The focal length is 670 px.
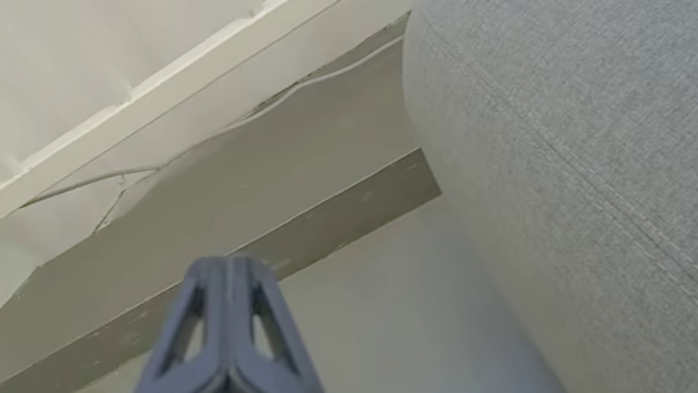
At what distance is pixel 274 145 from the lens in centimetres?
92.1

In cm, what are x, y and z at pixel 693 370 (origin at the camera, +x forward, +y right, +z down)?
(23.0, 10.6, 5.5)

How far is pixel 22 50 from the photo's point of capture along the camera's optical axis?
0.913 metres

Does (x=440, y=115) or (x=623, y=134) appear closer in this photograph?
(x=623, y=134)

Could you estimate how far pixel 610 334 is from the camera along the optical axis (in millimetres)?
271

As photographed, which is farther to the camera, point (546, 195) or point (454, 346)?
point (454, 346)

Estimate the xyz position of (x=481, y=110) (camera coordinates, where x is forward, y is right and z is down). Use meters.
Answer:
(0.369, 0.067, -0.044)

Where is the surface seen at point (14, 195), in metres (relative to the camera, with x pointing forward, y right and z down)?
(0.811, -0.441, -0.002)

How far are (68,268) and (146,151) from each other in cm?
22.1

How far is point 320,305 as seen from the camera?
0.748 meters

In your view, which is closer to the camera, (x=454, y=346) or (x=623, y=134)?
(x=623, y=134)

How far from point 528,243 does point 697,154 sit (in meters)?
0.092

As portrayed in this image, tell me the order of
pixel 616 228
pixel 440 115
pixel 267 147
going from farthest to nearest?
1. pixel 267 147
2. pixel 440 115
3. pixel 616 228

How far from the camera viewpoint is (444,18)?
430mm

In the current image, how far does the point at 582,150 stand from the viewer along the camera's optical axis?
294mm

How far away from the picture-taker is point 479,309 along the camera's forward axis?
658mm

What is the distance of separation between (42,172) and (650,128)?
73.3cm

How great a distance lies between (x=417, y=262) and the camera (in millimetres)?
737

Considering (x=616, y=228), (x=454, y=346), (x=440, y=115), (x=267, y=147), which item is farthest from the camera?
(x=267, y=147)

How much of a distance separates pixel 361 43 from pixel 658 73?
76.5 centimetres

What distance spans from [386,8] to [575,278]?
0.783 metres

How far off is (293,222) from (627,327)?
544 millimetres

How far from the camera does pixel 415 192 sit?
79.1 cm
